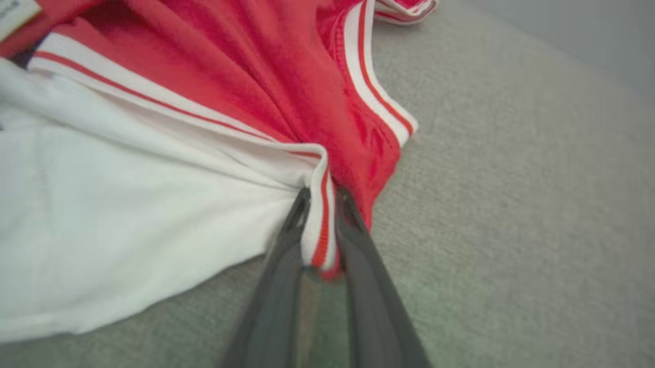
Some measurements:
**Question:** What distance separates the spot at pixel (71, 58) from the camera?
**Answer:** Roughly 97 mm from the viewpoint.

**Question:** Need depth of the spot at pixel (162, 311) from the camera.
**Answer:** The spot at pixel (162, 311) sits about 77 mm away.

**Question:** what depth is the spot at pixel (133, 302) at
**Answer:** Roughly 78 mm.

